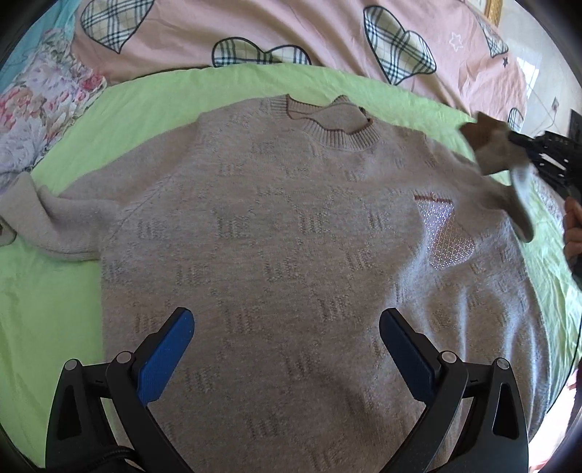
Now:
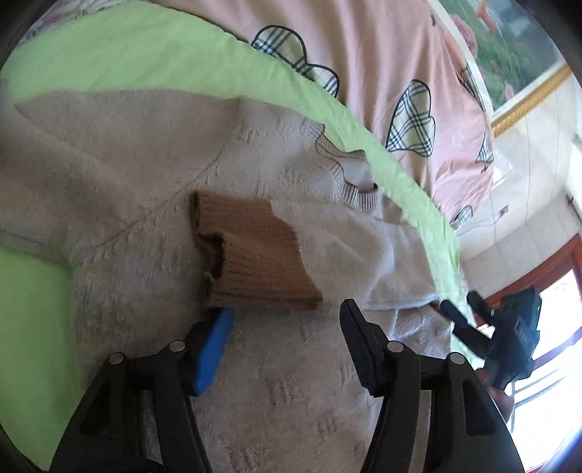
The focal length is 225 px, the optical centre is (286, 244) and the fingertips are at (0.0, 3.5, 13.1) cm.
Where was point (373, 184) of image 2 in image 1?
[367, 120]
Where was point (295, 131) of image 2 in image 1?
[255, 114]
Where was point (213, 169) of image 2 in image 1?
[177, 173]
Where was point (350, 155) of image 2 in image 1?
[329, 106]
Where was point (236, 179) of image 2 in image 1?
[199, 172]
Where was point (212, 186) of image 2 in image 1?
[176, 183]
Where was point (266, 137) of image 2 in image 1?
[220, 132]
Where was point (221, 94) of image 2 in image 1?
[189, 119]
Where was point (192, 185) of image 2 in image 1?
[161, 188]
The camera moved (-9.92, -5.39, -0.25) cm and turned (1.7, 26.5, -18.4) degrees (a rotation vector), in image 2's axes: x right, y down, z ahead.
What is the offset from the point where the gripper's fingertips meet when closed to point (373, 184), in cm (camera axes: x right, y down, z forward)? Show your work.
In image 1: (367, 120)
Lens distortion: too large to triangulate
Depth by eye ≈ 30.6 cm
Right of the camera ≈ 12.8 cm
Down from the camera ≈ -8.9 cm
Offset = (right, down, depth) - fingertips = (12.8, -8.9, 30.6) - (0.0, 3.5, 13.1) = (12.8, -12.4, 17.5) cm
If I closed now, would that point be between the fingertips? no
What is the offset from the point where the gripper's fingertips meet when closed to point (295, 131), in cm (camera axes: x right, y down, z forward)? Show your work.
In image 1: (255, 114)
Lens distortion: large, but it has little effect on this depth
Without the rotation = (255, 114) rotated by (-1.7, -26.5, 18.4) degrees = (188, 84)
Shift in x = 188 - 295 = -107 px
Pixels from centre = 188 - 286 = -98 px
Depth = (focal length · move right - pixels from centre · move ahead) / shift = (225 · (-9.92) - (-98) · (-0.25)) / (-107) = (-2232 - 24.5) / (-107) = -2256.5 / (-107) = 21.1 cm
Right of the camera ≈ 0.9 cm
Down from the camera ≈ -11.7 cm
Offset = (right, down, depth) - fingertips = (0.9, -11.7, 21.1) - (0.0, 3.5, 13.1) = (0.9, -15.2, 8.0) cm
If I closed now, would that point be between the fingertips? no
